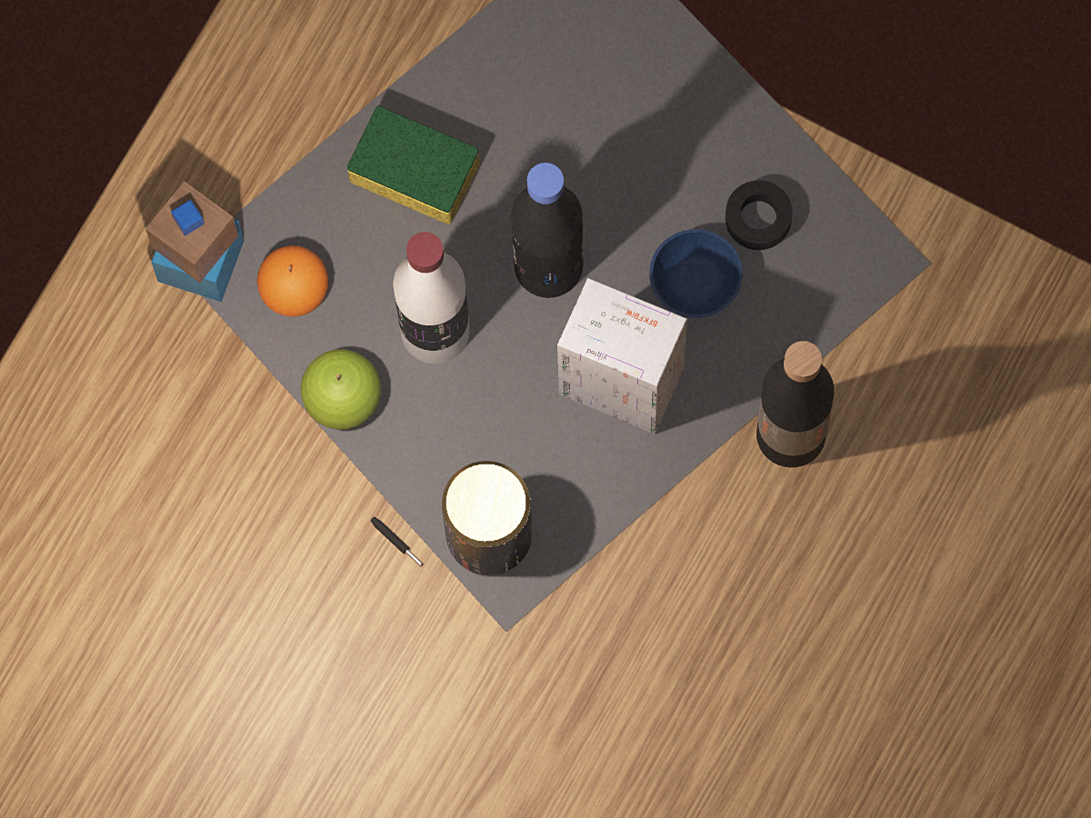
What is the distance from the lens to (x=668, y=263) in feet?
12.306

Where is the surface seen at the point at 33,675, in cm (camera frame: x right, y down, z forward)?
(-43.5, 22.7, 367.0)

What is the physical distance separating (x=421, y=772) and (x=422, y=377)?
346 mm

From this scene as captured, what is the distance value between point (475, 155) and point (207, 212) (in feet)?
0.811

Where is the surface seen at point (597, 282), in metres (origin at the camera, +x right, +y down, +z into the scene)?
(0.044, -0.106, 3.598)

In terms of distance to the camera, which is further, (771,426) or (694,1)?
(694,1)

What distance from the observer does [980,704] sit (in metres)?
3.653

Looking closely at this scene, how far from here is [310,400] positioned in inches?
144.84

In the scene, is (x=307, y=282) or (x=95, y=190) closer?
(x=307, y=282)

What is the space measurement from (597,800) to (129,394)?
1.768 feet

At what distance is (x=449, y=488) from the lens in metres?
3.595

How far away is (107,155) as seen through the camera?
4789mm

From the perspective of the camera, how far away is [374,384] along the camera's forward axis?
3.683 metres

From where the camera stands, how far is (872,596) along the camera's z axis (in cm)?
368.0

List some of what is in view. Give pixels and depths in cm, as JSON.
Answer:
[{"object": "bottle", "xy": [547, 234], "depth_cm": 360.3}]

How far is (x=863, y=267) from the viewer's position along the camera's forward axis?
3.757 meters

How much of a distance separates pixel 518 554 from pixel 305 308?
285 millimetres
